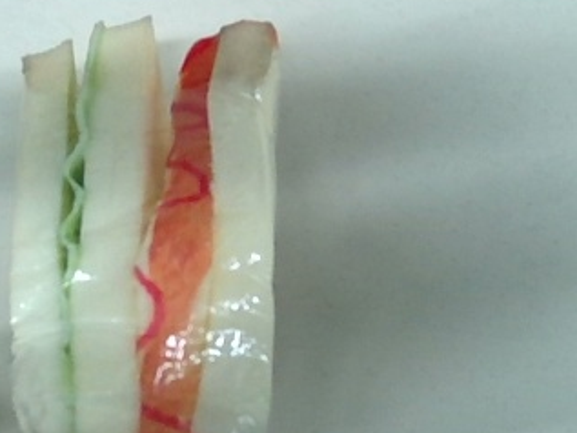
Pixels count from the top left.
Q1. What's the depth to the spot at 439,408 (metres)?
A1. 0.237

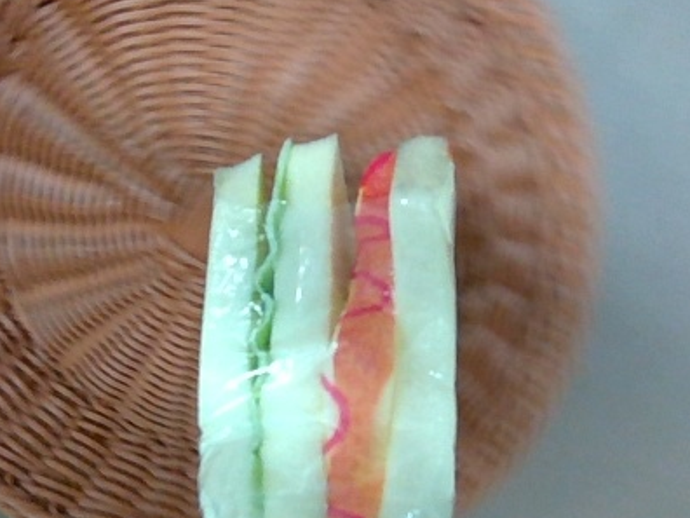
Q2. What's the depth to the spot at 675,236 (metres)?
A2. 0.272

